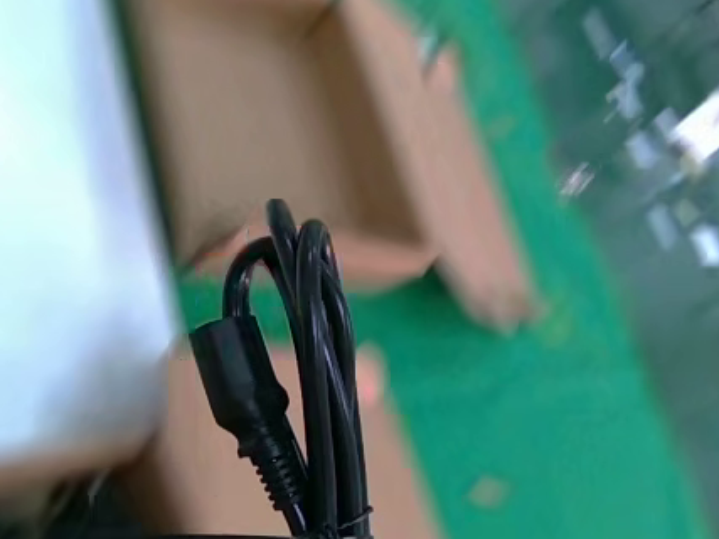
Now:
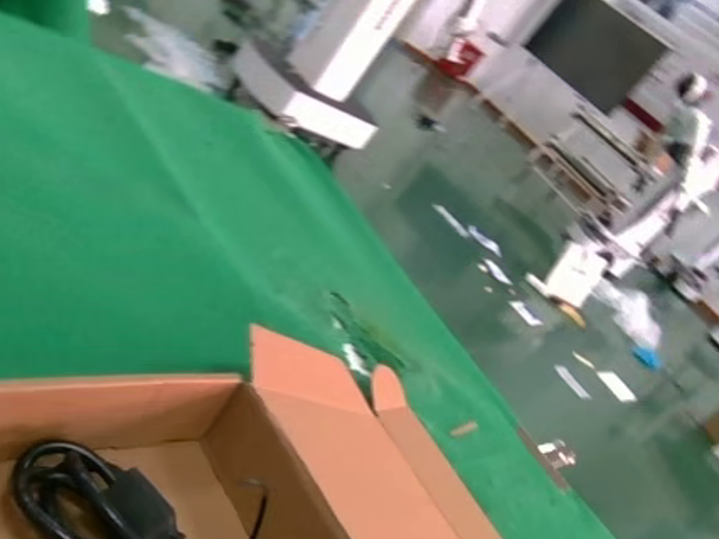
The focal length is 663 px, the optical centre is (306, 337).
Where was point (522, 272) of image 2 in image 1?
[654, 113]
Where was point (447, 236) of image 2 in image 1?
[587, 58]
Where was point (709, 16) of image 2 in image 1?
out of view
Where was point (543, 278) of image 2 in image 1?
[673, 124]
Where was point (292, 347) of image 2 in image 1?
[375, 8]
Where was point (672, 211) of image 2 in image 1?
out of view
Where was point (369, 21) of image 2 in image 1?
out of view
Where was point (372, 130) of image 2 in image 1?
out of view
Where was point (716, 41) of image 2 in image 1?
out of view
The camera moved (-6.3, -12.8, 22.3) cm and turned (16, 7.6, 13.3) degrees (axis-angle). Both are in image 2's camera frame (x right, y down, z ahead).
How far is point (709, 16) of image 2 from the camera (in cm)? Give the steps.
Same point in image 1: out of view, so can't triangulate
Depth ≈ 514.3 cm
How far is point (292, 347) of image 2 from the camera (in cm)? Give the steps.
Same point in image 1: (375, 8)
Lens distortion: small
Without the rotation = (375, 8) rotated by (-16, -7.6, -13.3) degrees = (234, 217)
Parallax in y = 217 - 347 = -130 px
Pixels from centre = 217 - 337 = -120 px
Depth = (focal length * move down - pixels from centre * move ahead) / parallax = (663 * (-12.8) - (-120) * 22.3) / (-130) = (-8486.4 - (-2676)) / (-130) = -5810.4 / (-130) = 44.7 cm
